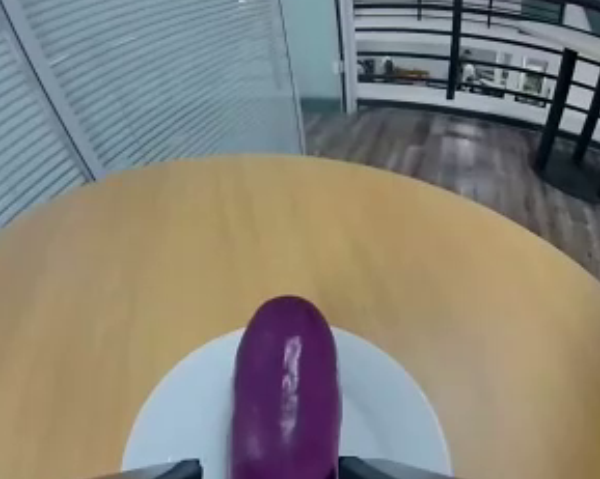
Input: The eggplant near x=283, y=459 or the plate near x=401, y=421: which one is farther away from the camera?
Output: I'd go with the plate.
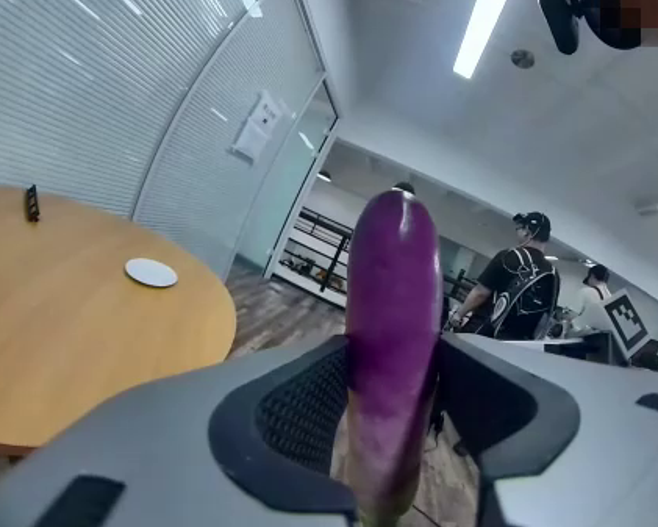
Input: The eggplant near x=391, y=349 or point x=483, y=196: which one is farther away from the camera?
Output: I'd go with point x=483, y=196.
